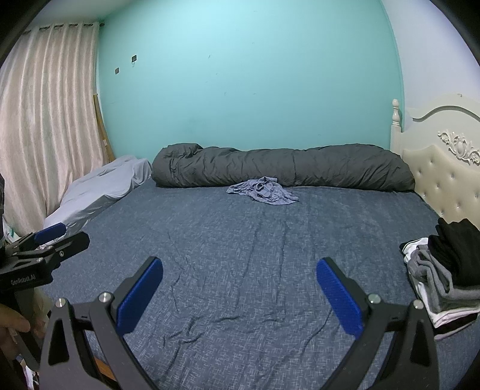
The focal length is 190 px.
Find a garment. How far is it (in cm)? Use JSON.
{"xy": [264, 190], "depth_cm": 98.5}
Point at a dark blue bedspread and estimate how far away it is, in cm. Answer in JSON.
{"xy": [239, 313], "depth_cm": 45.2}
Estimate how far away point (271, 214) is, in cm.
83.7
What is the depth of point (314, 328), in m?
0.374
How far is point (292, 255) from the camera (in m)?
0.608
